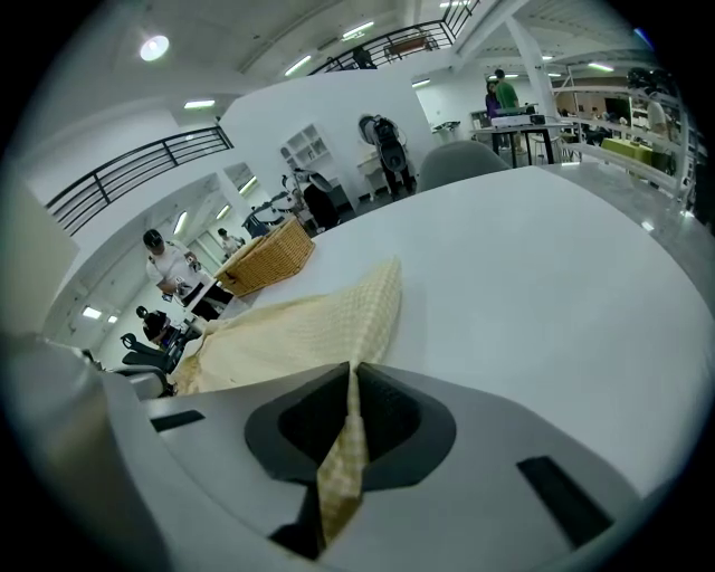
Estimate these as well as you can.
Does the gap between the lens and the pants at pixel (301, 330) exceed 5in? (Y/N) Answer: Y
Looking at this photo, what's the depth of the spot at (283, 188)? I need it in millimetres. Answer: Looks like 3500mm.
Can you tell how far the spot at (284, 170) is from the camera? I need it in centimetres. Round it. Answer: Close to 319cm.
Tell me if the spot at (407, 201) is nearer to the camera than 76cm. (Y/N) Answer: Y
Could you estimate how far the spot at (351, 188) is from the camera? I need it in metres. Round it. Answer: The camera is 3.30m from the spot at (351, 188).
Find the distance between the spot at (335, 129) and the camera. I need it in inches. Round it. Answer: 101in or so.
